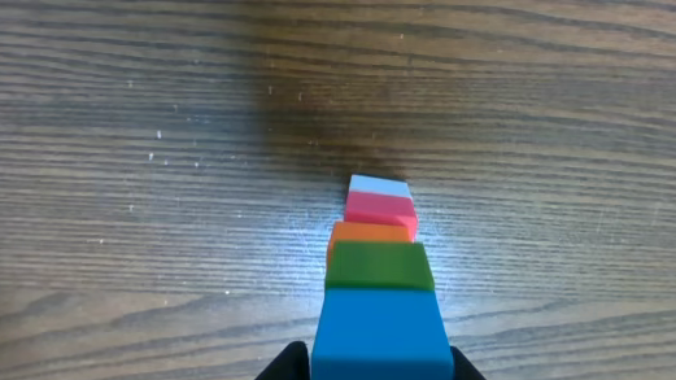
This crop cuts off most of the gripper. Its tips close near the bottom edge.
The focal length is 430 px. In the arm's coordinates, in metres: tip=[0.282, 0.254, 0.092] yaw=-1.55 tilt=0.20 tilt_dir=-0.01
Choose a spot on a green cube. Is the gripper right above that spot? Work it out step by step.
Green cube: at (374, 265)
Where the gripper would land: (371, 368)
Gap right in the picture: about 0.000 m
Gap up in the picture: about 0.019 m
Picture right, in the arm's axes = (cos(yaw), sin(yaw)) = (cos(-1.55), sin(-1.55)) = (0.021, -1.000)
Picture up, in the arm's axes = (-sin(yaw), cos(yaw)) = (1.000, 0.021)
Move = gap right * picture right + gap up * picture up = 0.000 * (0.021, -1.000) + 0.019 * (1.000, 0.021) = (0.019, 0.000) m
Goal = tip + move = (0.282, 0.254) + (0.019, 0.000) = (0.301, 0.254) m
Distance to move = sqrt(0.019^2 + 0.000^2) = 0.019 m
Lined up (within 0.02 m)? 0.019 < 0.02, so yes
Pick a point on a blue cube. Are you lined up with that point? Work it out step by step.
Blue cube: at (382, 358)
Where the gripper would land: (371, 368)
Gap right in the picture: about 0.002 m
Gap up in the picture: about 0.015 m
Picture right, in the arm's axes = (cos(yaw), sin(yaw)) = (cos(-1.55), sin(-1.55)) = (0.021, -1.000)
Picture up, in the arm's axes = (-sin(yaw), cos(yaw)) = (1.000, 0.021)
Move = gap right * picture right + gap up * picture up = 0.002 * (0.021, -1.000) + 0.015 * (1.000, 0.021) = (0.015, -0.002) m
Goal = tip + move = (0.282, 0.254) + (0.015, -0.002) = (0.297, 0.252) m
Distance to move = sqrt(0.015^2 + (-0.002)^2) = 0.015 m
Lined up (within 0.02 m)? 0.015 < 0.02, so yes
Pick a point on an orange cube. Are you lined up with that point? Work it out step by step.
Orange cube: at (348, 231)
Where the gripper would land: (371, 368)
Gap right in the picture: about -0.008 m
Gap up in the picture: about 0.021 m
Picture right, in the arm's axes = (cos(yaw), sin(yaw)) = (cos(-1.55), sin(-1.55)) = (0.021, -1.000)
Picture up, in the arm's axes = (-sin(yaw), cos(yaw)) = (1.000, 0.021)
Move = gap right * picture right + gap up * picture up = -0.008 * (0.021, -1.000) + 0.021 * (1.000, 0.021) = (0.021, 0.008) m
Goal = tip + move = (0.282, 0.254) + (0.021, 0.008) = (0.303, 0.262) m
Distance to move = sqrt(0.021^2 + 0.008^2) = 0.022 m
Lined up (within 0.02 m)? 0.022 >= 0.02, so no
